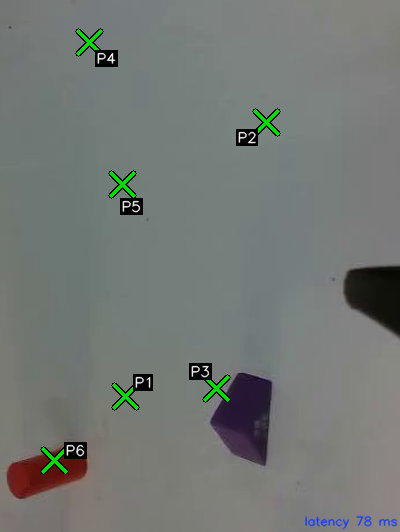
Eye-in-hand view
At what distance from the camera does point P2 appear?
Estimated at 473 millimetres.
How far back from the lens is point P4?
Roughly 589 millimetres.
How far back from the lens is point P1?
Somewhere near 576 millimetres.
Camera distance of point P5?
Around 569 millimetres.
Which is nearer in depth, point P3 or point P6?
Point P3 is nearer.
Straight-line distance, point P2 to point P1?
approx 252 millimetres
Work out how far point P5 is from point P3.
182 millimetres or so.
